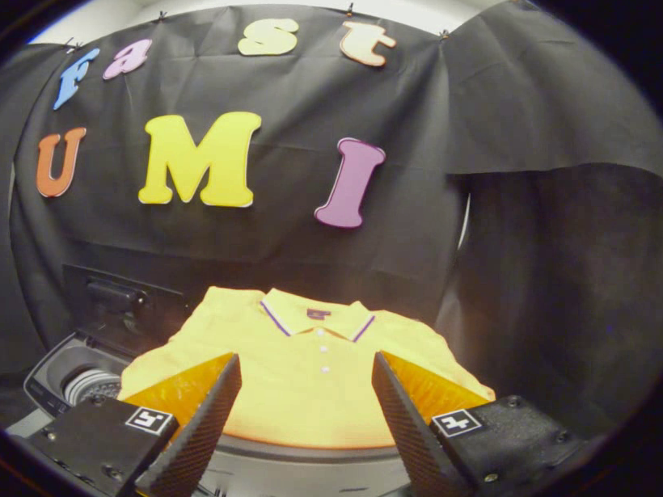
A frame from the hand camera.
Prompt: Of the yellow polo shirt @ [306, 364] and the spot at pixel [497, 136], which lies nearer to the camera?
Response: yellow polo shirt @ [306, 364]

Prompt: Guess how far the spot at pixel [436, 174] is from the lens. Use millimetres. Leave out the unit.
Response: 671

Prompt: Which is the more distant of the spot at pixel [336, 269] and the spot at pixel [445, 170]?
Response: spot at pixel [336, 269]

